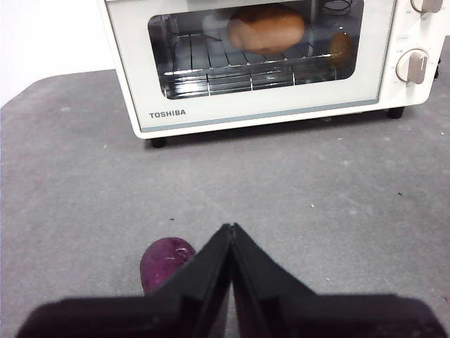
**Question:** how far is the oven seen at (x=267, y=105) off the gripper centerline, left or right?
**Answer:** 4.3 centimetres to the right

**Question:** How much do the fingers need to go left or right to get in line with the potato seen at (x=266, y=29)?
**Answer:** 3.7 centimetres to the right

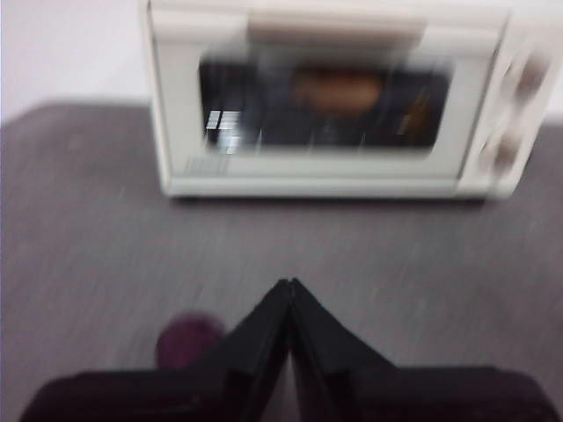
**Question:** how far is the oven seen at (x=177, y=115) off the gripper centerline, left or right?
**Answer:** 10.2 centimetres to the left

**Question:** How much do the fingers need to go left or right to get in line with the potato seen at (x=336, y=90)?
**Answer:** 4.2 centimetres to the right

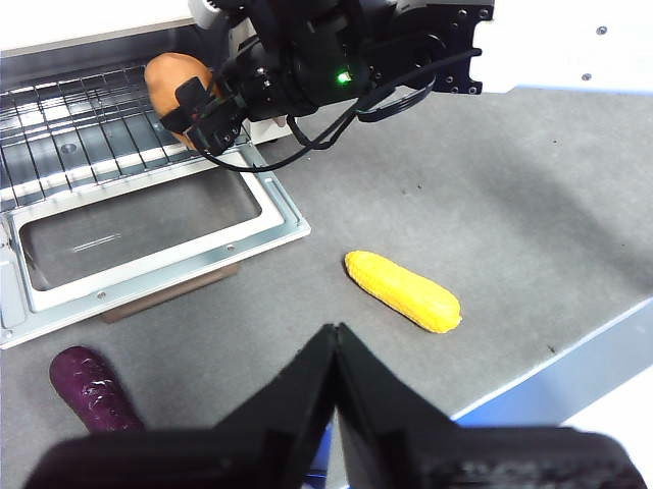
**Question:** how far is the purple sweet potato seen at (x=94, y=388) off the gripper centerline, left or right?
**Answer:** 19.5 centimetres to the left

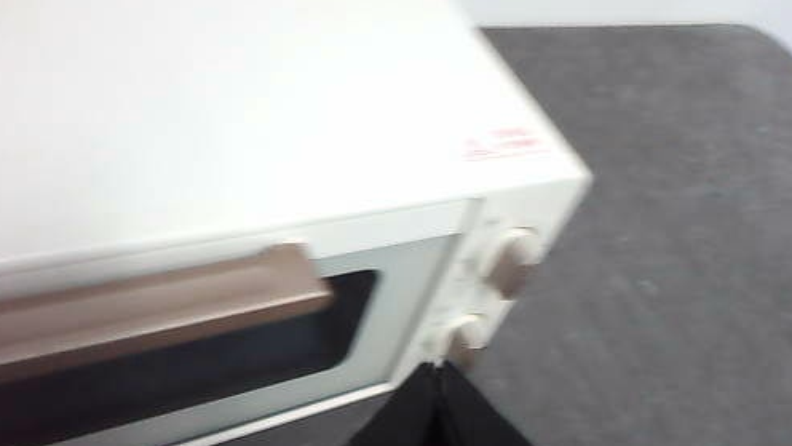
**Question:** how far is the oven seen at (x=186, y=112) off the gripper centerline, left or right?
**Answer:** 10.1 centimetres to the left

